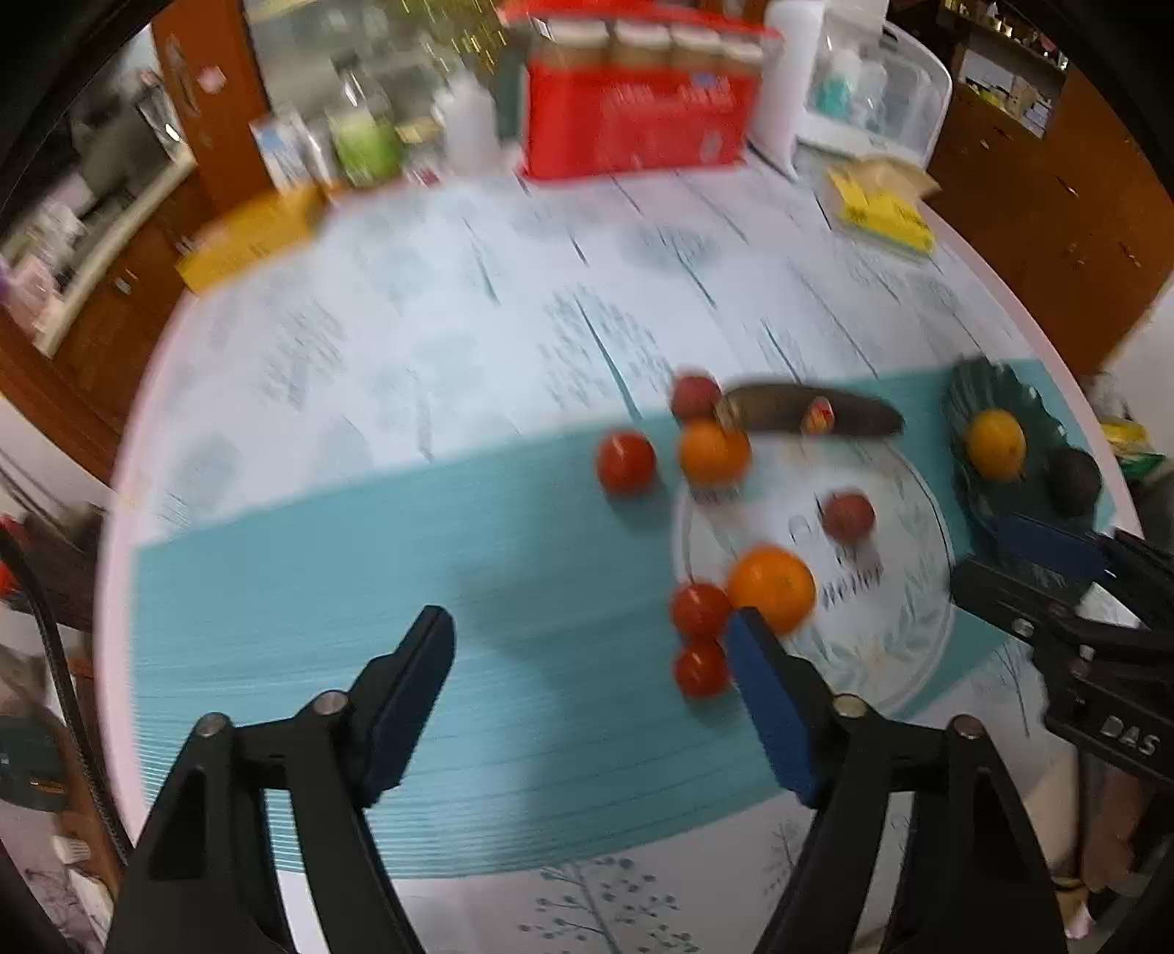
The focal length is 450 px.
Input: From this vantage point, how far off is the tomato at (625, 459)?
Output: ~22.8cm
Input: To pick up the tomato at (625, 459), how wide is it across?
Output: ~3.1cm
